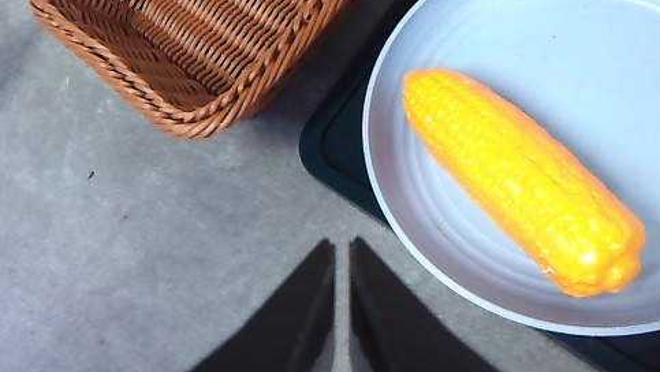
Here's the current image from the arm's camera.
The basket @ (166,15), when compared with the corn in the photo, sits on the left.
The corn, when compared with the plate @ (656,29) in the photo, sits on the left.
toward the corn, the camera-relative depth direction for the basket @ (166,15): closer
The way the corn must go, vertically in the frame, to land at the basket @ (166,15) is up.
